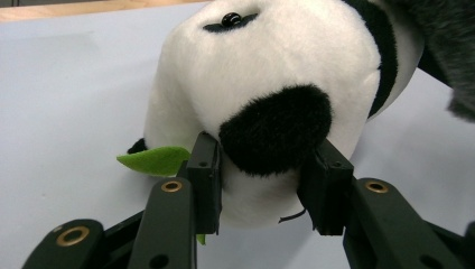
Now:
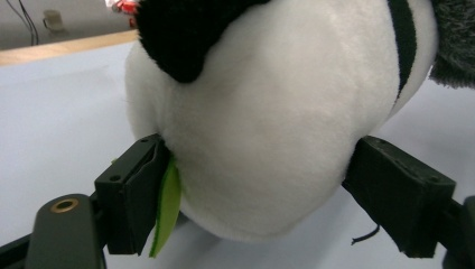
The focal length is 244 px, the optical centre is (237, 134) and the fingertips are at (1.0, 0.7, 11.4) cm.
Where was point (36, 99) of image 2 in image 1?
[23, 57]
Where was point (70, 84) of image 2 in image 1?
[56, 46]
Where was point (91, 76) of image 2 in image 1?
[76, 40]
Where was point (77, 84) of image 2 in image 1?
[63, 47]
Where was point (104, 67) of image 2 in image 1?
[89, 33]
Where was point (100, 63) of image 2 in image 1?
[85, 28]
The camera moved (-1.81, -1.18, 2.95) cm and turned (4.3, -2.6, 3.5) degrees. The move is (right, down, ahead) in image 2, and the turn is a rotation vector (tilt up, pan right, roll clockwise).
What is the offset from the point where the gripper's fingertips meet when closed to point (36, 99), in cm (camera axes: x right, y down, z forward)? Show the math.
In image 1: (23, 57)
Lens distortion: small
With the camera's turn undone = (23, 57) rotated by (-4.3, 2.6, -3.5) degrees = (42, 91)
Shift in y = 91 - 99 = -8 px, too small to triangulate
Depth ~ 19.2 cm
Right of the camera ~ -16.0 cm
Down from the camera ~ -2.8 cm
From the fingertips = (right, down, depth) - fingertips = (-16.0, -2.8, 19.2) - (1.0, 0.7, 11.4) = (-17.0, -3.5, 7.8) cm
Between the fingers? no
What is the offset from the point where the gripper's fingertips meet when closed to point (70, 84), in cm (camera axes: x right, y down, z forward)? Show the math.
In image 1: (56, 46)
Lens distortion: small
With the camera's turn undone = (56, 46) rotated by (-4.3, 2.6, -3.5) degrees = (72, 79)
Shift in y = 79 - 84 = -5 px, too small to triangulate
Depth ~ 21.1 cm
Right of the camera ~ -14.7 cm
Down from the camera ~ -4.4 cm
From the fingertips = (right, down, depth) - fingertips = (-14.7, -4.4, 21.1) - (1.0, 0.7, 11.4) = (-15.7, -5.1, 9.7) cm
Between the fingers? no
